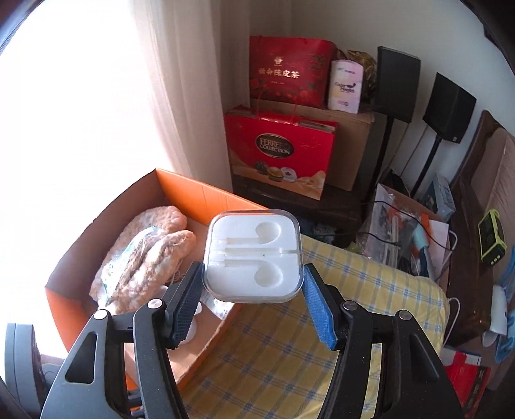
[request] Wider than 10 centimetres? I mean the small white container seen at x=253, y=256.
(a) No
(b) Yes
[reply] a
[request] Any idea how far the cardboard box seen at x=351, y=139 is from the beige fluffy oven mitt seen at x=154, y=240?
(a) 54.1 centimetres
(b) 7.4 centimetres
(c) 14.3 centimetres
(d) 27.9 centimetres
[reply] a
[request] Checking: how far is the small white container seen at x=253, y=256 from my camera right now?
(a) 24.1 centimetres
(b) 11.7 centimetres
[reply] b
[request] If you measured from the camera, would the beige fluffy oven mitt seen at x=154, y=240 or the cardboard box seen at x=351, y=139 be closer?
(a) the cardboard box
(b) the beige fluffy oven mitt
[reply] b
